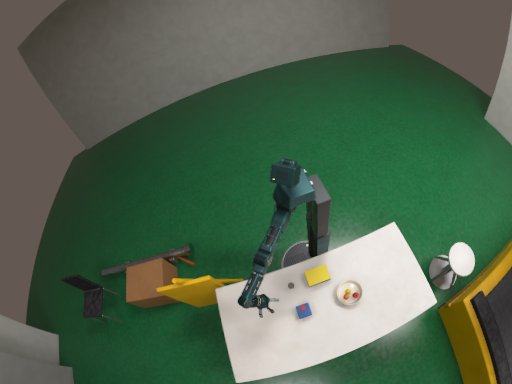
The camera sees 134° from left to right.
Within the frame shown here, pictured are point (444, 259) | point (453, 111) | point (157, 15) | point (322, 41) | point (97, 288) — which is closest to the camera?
point (444, 259)

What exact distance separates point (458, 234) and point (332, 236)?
1.851 metres

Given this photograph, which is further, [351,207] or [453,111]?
[453,111]

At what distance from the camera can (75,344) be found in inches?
85.15

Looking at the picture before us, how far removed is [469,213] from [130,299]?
4.775 m

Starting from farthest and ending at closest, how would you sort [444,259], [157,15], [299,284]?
[157,15]
[444,259]
[299,284]

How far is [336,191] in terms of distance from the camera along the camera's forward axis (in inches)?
114.71

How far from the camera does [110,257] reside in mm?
3127

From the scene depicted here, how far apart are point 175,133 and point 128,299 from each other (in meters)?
3.894

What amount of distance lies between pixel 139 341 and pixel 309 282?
245.9 centimetres

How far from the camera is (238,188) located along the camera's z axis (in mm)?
3367

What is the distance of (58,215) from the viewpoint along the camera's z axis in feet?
14.499

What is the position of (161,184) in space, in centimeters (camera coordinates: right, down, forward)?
(-179.6, -14.3, 389.3)

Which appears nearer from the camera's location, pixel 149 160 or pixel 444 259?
pixel 444 259

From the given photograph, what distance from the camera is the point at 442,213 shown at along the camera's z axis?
224.3 cm

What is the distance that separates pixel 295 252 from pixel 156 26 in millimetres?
6332

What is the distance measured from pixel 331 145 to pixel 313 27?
4708 mm

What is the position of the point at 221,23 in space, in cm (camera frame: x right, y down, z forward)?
(-95.3, -465.7, 474.2)

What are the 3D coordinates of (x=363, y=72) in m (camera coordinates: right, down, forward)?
(2.952, -3.281, 4.882)

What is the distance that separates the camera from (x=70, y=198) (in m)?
4.700

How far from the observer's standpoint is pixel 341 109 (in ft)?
13.176

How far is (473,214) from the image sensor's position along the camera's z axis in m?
2.044

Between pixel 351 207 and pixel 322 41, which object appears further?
pixel 322 41
